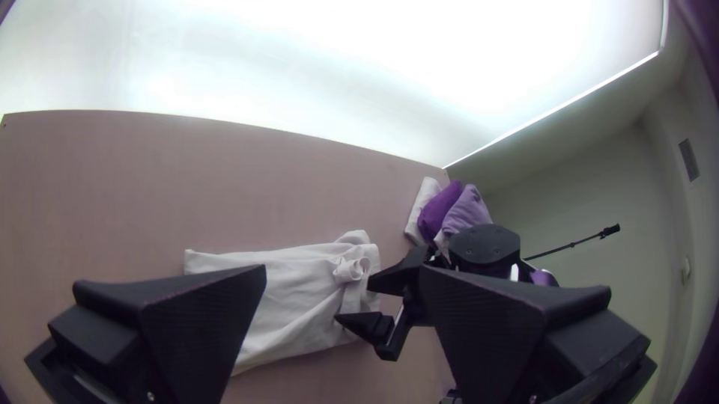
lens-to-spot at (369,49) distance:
0.466 m
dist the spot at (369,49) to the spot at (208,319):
0.550 m
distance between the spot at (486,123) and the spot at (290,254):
0.856 m
